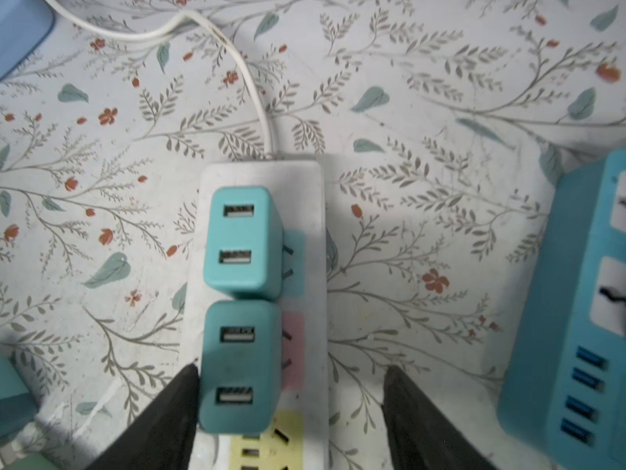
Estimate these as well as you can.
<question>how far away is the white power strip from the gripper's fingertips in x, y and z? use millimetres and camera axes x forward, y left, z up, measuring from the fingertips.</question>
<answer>64, -1, 78</answer>
